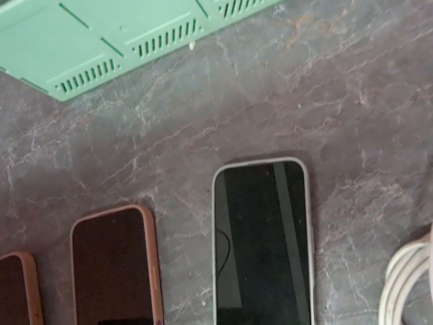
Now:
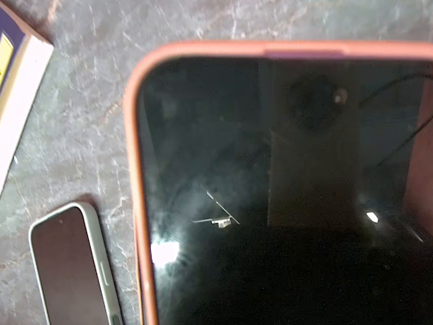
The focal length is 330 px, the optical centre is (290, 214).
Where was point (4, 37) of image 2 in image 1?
out of view
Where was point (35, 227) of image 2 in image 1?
out of view
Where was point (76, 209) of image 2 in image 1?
out of view
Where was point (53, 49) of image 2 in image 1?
out of view
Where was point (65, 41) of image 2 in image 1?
out of view
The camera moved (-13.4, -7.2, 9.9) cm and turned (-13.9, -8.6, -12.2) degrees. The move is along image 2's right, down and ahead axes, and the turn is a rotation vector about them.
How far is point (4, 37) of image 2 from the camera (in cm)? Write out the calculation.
In image 1: out of view, so can't triangulate
Depth by eye ≈ 28.2 cm
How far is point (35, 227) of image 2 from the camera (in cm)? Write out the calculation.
In image 1: out of view, so can't triangulate
Depth by eye ≈ 28.3 cm
